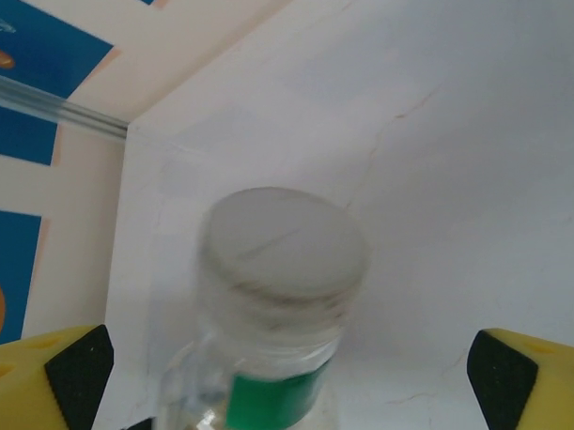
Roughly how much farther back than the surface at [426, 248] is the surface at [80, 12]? 22 centimetres
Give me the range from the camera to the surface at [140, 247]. 69 centimetres
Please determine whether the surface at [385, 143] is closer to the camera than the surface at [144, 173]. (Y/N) Y
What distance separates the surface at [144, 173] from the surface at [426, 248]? 60 centimetres
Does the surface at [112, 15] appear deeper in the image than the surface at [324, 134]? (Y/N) Y
